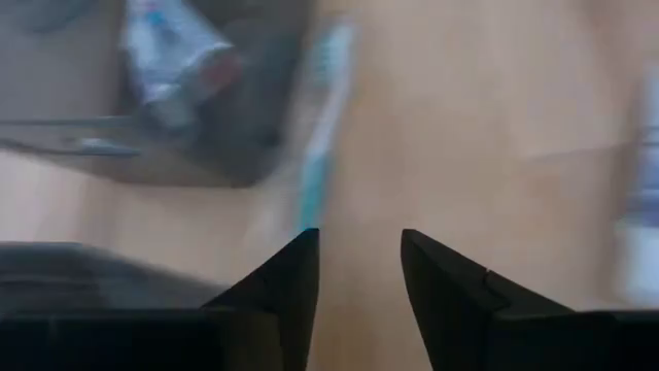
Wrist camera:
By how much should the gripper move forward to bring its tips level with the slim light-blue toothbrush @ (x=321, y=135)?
Looks like 0.068 m.

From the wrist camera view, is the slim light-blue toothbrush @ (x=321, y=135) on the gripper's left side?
yep

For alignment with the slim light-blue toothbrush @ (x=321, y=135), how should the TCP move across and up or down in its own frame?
You'd move 0.016 m to the left and 0.024 m up.

